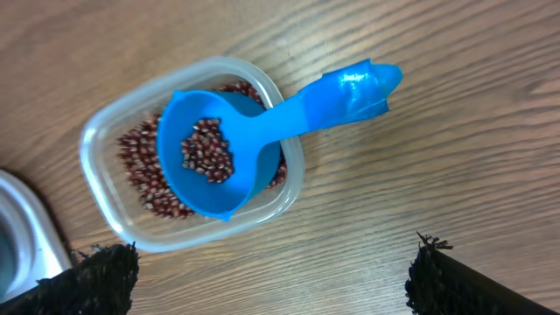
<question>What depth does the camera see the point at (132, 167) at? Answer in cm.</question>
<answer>approximately 23.6 cm</answer>
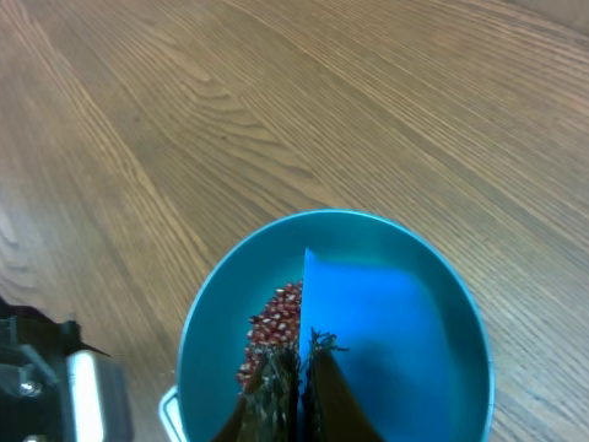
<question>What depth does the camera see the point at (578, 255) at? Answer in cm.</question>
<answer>approximately 27.5 cm</answer>
